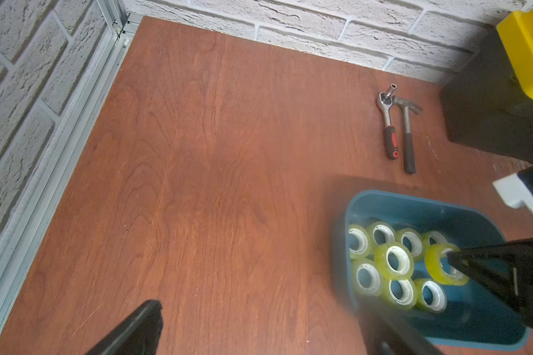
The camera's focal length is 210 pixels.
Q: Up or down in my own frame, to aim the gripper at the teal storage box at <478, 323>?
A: Down
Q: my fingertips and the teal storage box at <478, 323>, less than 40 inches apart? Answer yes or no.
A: Yes
